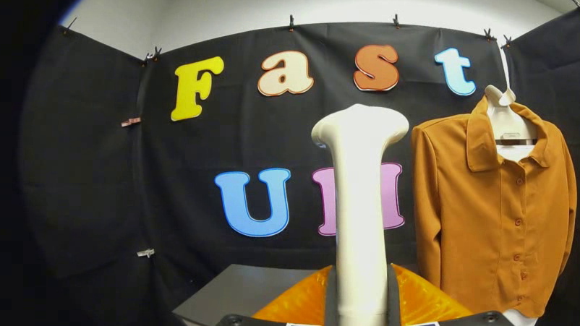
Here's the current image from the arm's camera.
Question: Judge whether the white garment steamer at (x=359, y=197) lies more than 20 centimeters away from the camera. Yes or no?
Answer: No

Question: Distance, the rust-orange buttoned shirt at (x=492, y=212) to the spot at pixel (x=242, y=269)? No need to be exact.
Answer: 65 centimeters

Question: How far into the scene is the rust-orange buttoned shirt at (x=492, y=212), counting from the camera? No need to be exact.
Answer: 30 centimeters

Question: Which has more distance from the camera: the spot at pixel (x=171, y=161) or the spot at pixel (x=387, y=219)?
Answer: The spot at pixel (x=171, y=161)

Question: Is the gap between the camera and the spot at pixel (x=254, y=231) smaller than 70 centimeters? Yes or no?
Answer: No

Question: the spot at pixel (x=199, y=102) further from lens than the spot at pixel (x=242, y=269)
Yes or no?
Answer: Yes

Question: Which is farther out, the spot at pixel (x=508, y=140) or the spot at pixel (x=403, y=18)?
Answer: The spot at pixel (x=403, y=18)

